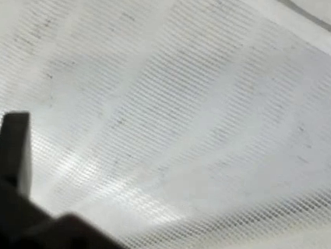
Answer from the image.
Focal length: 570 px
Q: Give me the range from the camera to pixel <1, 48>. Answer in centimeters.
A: 31.2 centimeters.
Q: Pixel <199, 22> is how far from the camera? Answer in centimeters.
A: 31.0 centimeters.
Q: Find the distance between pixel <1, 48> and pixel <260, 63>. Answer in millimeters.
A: 145 millimeters.
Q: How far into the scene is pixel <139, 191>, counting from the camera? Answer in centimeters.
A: 36.8 centimeters.
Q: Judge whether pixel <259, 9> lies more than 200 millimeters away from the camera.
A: Yes.
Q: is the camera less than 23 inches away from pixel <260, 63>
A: Yes.
